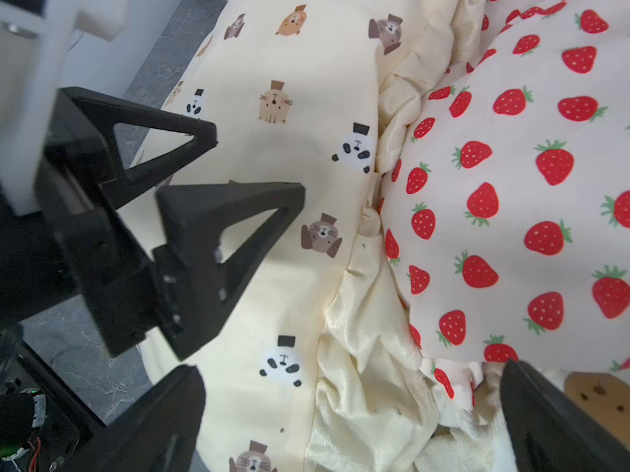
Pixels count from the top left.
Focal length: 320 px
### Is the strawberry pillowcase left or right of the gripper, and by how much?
113mm to the right, roughly.

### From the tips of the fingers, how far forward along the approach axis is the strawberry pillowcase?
Estimated 72mm.

